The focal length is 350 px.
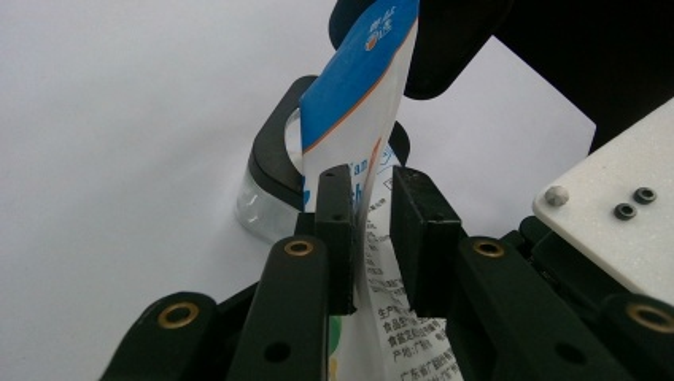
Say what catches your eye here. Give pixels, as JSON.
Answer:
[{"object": "pouch", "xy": [358, 88]}]

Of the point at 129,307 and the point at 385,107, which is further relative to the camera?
the point at 129,307

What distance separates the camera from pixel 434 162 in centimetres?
31.0

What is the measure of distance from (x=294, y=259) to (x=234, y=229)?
0.163m

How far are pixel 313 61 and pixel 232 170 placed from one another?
13.7 cm

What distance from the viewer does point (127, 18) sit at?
26.0 cm

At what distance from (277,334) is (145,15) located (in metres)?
0.303

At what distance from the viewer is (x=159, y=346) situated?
0.169 ft

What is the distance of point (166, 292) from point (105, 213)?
0.058 meters

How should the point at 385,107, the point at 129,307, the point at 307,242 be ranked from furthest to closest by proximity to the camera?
the point at 129,307 → the point at 385,107 → the point at 307,242

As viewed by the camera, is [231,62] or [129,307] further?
[231,62]

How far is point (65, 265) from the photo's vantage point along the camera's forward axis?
18.0 cm

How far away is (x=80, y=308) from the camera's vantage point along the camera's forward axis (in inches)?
6.87

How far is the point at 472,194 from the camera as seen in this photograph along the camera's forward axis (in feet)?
1.019

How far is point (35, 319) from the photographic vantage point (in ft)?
0.547

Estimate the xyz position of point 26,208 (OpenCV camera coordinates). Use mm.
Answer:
(-168, 10, 185)

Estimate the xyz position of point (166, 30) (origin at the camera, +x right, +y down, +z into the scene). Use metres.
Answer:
(-0.134, -0.125, 0.268)

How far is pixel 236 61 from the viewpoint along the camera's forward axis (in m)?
0.279
